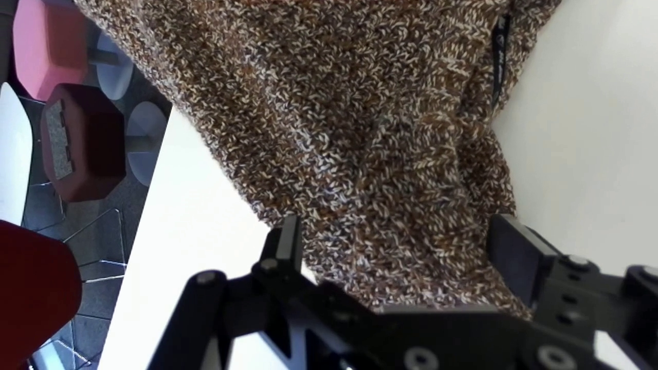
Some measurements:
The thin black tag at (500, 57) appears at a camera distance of 19.3 centimeters.
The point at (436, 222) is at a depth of 16.7 centimeters.
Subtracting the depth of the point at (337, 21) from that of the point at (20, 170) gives 201.6 centimeters.
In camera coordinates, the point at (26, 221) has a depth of 307.9 centimeters.
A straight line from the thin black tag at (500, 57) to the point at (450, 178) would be 8.0 centimeters long.
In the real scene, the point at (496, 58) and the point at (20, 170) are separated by 285.3 centimeters, point to point.
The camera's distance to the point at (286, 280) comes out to 10.7 centimeters.
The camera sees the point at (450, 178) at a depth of 16.8 centimeters.
